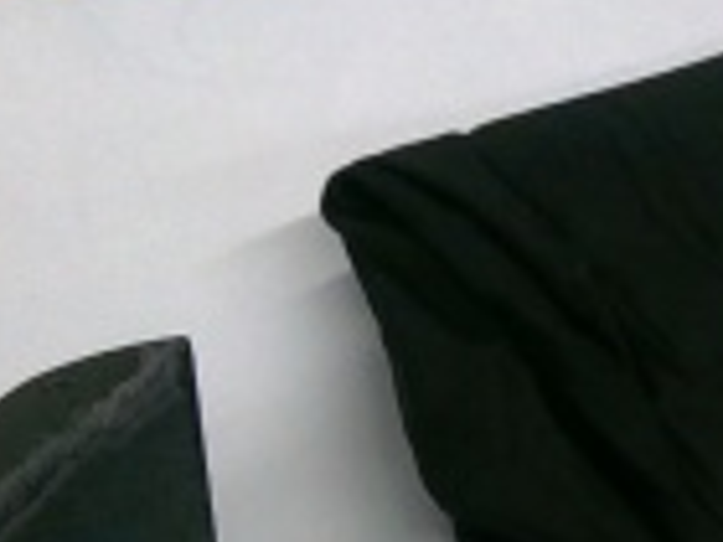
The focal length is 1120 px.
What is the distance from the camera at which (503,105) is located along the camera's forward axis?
0.788 feet

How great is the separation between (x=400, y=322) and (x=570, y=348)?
28mm

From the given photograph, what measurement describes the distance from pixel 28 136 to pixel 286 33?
0.186ft

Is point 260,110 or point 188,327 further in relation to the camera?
point 260,110

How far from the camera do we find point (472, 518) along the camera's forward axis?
0.167 metres

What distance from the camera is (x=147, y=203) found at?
0.223 metres

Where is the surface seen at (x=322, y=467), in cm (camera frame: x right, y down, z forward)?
(-0.5, 3.2, 18.6)

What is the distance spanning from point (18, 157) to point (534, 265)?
103 mm

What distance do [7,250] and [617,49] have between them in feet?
0.433

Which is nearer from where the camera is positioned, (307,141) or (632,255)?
(632,255)

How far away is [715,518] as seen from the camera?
166 mm

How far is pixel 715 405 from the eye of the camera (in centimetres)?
18.1

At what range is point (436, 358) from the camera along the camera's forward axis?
0.587 ft

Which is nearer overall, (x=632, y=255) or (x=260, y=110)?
(x=632, y=255)

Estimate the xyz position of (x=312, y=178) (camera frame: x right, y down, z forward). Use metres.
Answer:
(-0.008, -0.018, 0.227)

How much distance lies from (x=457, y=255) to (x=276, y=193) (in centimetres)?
5.4

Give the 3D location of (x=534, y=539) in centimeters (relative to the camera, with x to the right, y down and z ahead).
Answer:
(2.6, 4.0, 16.4)

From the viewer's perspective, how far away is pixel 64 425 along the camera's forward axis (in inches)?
3.00

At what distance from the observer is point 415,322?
183 mm

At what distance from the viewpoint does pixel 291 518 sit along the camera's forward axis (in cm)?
18.1

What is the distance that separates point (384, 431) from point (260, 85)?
88 millimetres
